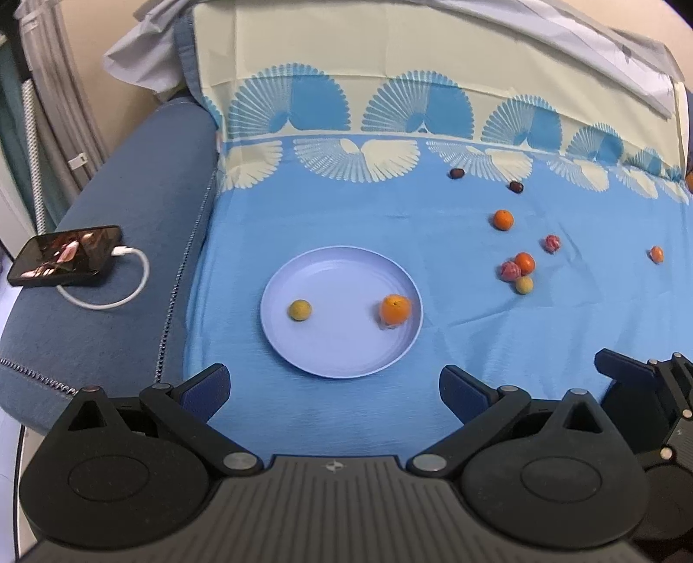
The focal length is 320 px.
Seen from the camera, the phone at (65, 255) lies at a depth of 251 mm.
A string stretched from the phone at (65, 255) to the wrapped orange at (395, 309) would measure 385 mm.
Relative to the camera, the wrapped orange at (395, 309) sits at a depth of 375 mm.
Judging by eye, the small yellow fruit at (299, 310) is 391 mm from the camera.
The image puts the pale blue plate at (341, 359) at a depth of 366 mm.
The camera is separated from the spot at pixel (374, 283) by 431 mm.
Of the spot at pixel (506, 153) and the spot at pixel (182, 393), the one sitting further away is the spot at pixel (506, 153).
